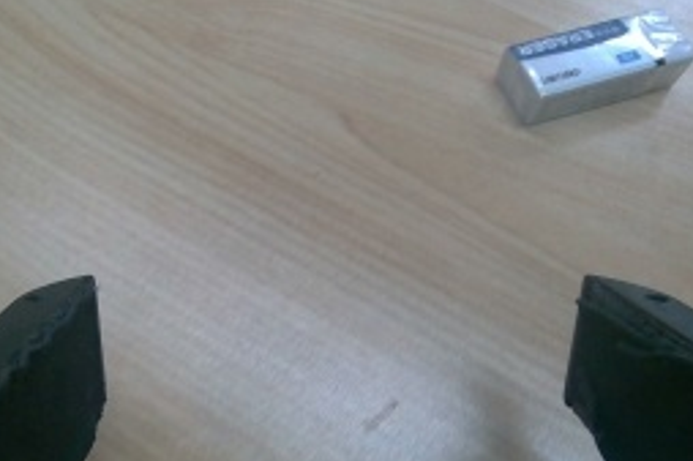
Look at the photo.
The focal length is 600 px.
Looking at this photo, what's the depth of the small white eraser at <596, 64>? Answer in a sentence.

Along the camera's viewing axis, the small white eraser at <596, 64> is 14.3 cm out.

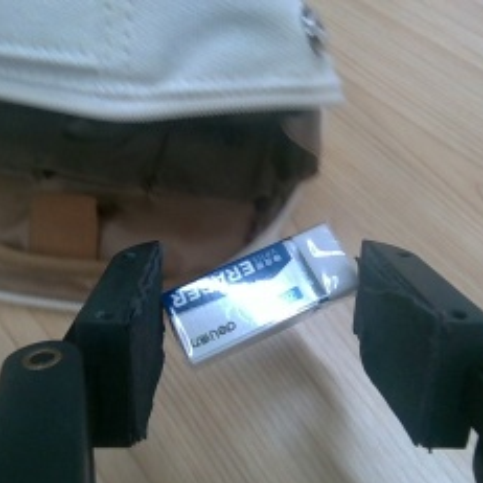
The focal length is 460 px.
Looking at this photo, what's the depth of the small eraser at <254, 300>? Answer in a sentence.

Along the camera's viewing axis, the small eraser at <254, 300> is 8.7 cm out.

